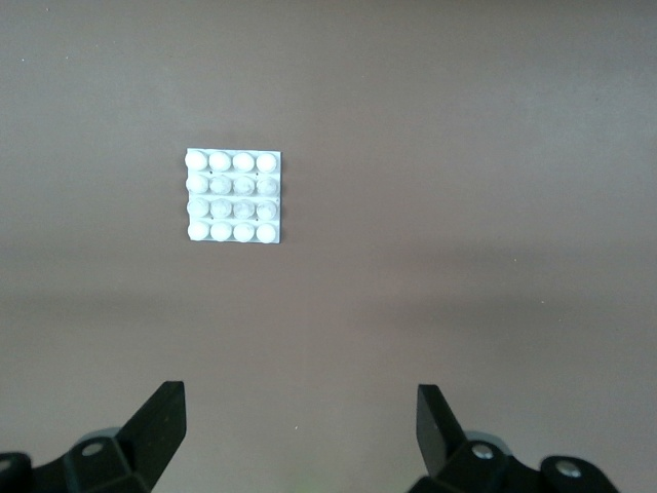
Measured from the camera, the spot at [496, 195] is 0.556 m away.
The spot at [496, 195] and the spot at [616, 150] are 0.174 m apart.
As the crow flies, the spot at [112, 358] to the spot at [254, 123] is 0.418 m.
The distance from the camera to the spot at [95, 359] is 0.609 m.
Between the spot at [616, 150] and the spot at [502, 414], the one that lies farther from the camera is the spot at [502, 414].
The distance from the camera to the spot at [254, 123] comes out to 0.539 m.
